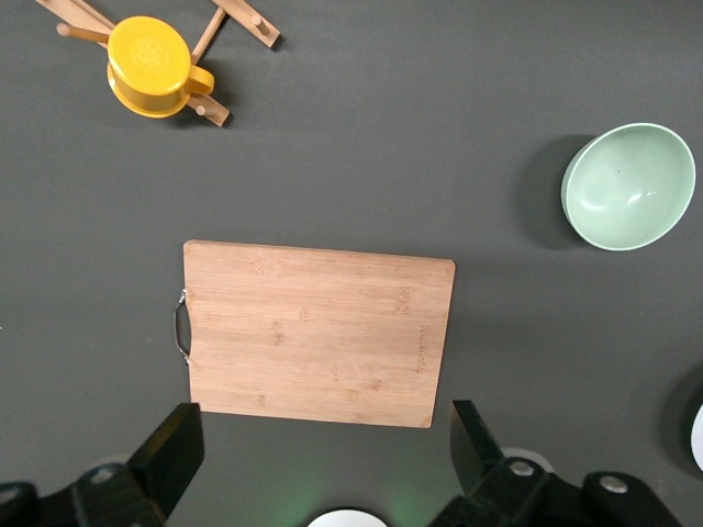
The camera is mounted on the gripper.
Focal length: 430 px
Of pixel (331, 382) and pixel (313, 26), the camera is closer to pixel (313, 26).
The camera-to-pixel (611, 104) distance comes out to 474 mm.
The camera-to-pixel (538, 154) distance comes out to 490 mm.
